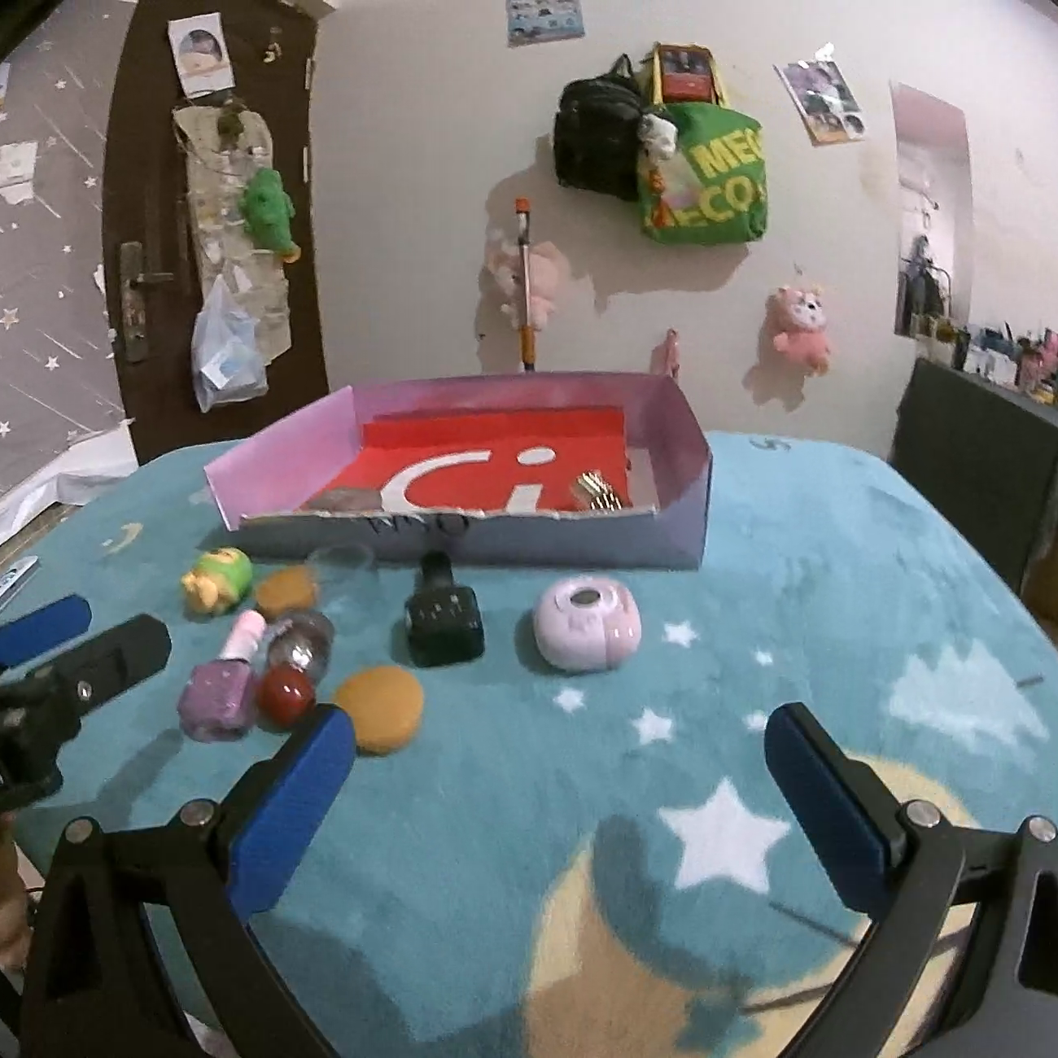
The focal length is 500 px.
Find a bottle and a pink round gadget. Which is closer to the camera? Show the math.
Bottle: pixel (215, 710), depth ≈ 16.7 cm
Pink round gadget: pixel (586, 618), depth ≈ 20.4 cm
Comparison: 16.7 < 20.4
Closer to the camera: bottle
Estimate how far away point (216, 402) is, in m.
0.877
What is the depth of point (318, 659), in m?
0.200
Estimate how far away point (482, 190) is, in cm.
107.3
